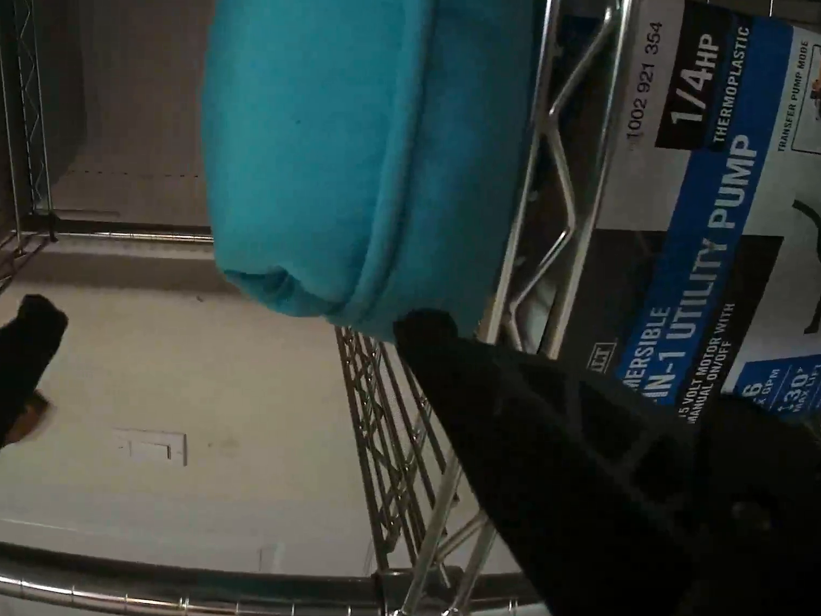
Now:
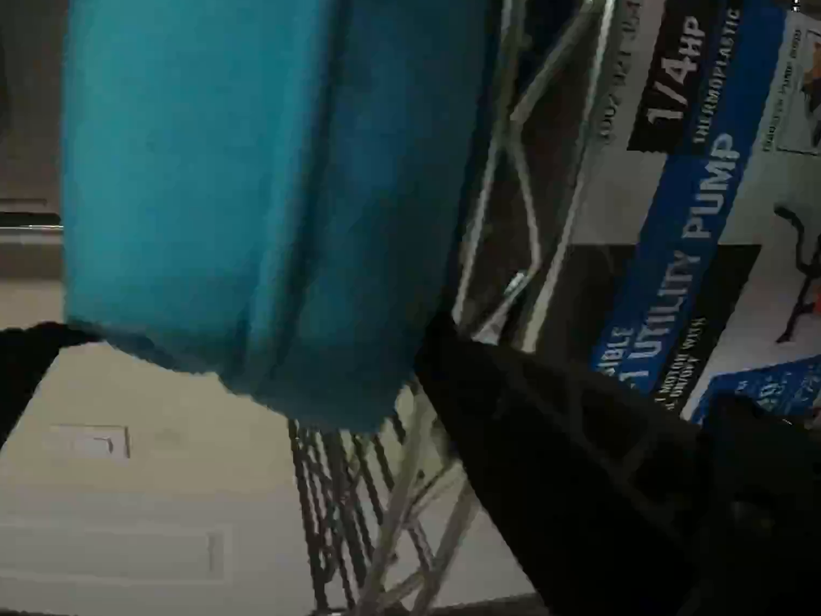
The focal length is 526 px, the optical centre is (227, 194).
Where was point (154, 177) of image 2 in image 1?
[293, 141]
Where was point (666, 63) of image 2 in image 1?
[685, 73]
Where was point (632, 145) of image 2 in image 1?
[659, 142]
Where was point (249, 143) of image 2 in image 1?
[362, 115]
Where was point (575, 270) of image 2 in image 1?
[610, 253]
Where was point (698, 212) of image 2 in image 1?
[722, 204]
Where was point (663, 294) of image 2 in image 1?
[694, 279]
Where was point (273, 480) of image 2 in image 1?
[326, 496]
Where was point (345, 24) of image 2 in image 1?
[428, 36]
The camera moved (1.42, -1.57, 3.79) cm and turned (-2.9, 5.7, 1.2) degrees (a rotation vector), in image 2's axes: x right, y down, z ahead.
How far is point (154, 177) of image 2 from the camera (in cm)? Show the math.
Match in image 1: (293, 141)
Lens distortion: small
With the camera's turn undone = (293, 141) rotated by (2.9, -5.7, -1.2) degrees = (239, 114)
Disparity in x = 239 − 154 = 85 px
Pixels from centre = 239 − 227 = 12 px
Depth = (focal length × move right − pixels from centre × move ahead) ÷ disparity = (526 × 1.42 − 12 × 3.79) ÷ 85 = (746.92 − 45.48) ÷ 85 = 701.44 ÷ 85 = 8.3 cm
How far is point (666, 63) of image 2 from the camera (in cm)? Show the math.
Match in image 1: (685, 73)
Lens distortion: too large to triangulate
Depth by eye ≈ 14.0 cm
